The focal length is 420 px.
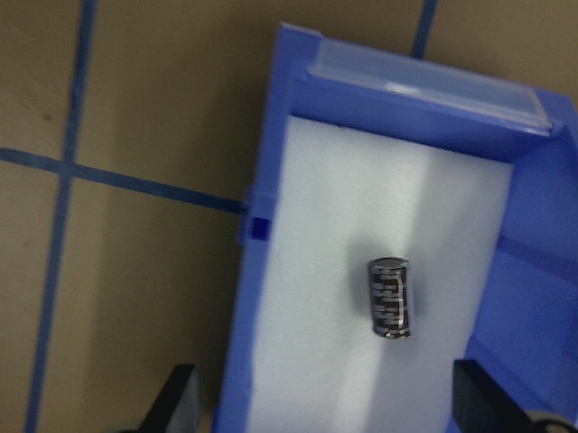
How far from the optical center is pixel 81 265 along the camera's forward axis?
0.982 feet

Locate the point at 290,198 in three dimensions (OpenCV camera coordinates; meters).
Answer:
(-0.003, -0.011, 0.287)

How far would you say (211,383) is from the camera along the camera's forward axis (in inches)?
12.82

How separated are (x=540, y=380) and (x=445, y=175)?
0.14m

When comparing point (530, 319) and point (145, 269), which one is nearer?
point (530, 319)

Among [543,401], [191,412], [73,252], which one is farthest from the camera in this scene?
[73,252]

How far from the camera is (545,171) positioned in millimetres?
269

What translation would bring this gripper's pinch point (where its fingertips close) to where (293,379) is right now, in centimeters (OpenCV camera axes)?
(-1.1, 6.5, 15.5)

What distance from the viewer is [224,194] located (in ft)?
0.98

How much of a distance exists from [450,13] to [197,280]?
26.3cm

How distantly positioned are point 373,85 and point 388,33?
79 mm

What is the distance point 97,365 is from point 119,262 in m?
0.09

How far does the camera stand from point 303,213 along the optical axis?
0.953 feet

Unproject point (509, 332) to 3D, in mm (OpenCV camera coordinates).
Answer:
(147, 81, 284)

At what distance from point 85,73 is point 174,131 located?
66 millimetres

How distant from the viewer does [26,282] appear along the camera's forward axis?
11.71 inches

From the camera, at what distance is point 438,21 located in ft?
0.96

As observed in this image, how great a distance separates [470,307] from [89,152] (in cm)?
29.6

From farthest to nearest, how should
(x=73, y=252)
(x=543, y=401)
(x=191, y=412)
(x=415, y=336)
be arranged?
1. (x=415, y=336)
2. (x=73, y=252)
3. (x=543, y=401)
4. (x=191, y=412)

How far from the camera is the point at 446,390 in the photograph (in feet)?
1.07

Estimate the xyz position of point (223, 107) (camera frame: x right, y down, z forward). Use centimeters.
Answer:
(-4.9, -7.3, 28.7)

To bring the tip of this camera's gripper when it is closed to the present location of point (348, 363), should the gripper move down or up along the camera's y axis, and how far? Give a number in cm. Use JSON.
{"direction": "down", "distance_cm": 5.4}

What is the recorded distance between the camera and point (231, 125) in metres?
0.29

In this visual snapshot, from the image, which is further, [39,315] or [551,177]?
[39,315]

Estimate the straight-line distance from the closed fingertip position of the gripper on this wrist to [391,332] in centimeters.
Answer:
14.5

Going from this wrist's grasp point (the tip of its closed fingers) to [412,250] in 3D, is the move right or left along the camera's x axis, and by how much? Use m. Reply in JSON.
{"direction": "right", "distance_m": 0.075}

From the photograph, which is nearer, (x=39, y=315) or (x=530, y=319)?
(x=530, y=319)
